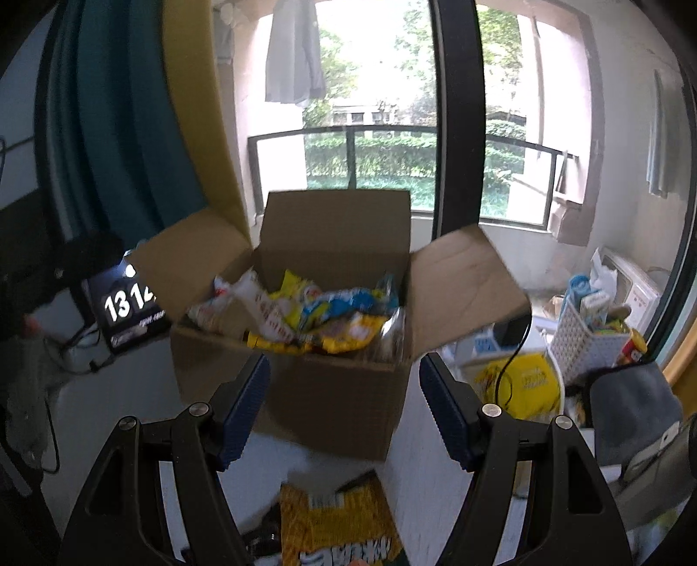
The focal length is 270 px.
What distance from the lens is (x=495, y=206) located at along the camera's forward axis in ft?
5.53

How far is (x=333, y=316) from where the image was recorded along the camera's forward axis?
34.0cm

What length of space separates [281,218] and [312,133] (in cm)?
152.5

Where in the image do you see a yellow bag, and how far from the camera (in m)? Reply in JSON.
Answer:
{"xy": [519, 383], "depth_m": 0.241}

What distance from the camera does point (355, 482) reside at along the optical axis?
0.23 meters

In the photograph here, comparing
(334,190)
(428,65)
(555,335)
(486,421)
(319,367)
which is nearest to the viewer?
(486,421)

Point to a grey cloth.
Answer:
(632,405)

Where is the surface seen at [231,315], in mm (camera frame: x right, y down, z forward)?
(-127, 35, 283)

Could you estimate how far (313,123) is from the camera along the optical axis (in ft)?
5.31

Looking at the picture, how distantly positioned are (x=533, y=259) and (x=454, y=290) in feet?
6.35

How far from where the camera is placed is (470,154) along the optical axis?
1.124ft

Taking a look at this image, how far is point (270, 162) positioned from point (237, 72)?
774 mm

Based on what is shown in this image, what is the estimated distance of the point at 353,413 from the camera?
229mm

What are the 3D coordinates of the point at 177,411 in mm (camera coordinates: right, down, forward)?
(-241, 182, 301)

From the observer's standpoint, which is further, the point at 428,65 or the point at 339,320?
the point at 428,65

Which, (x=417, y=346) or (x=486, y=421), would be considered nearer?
(x=486, y=421)

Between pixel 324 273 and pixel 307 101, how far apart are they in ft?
3.09

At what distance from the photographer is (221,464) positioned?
5.9cm

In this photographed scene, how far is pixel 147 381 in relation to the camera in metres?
0.34
